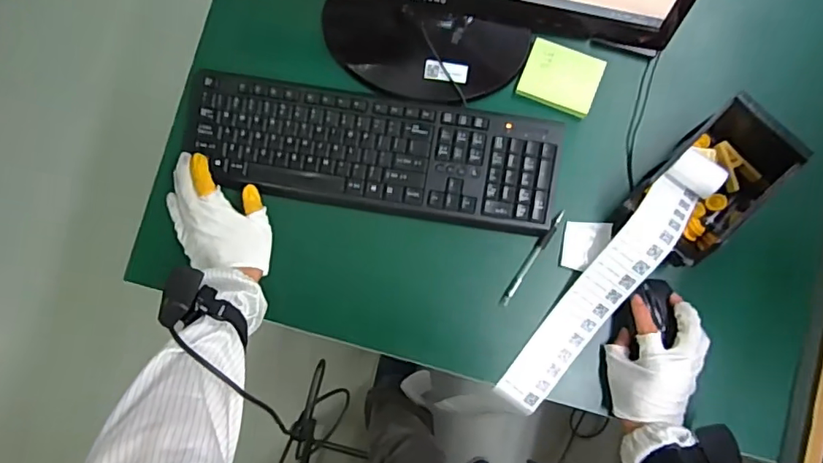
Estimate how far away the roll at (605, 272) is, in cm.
56.9
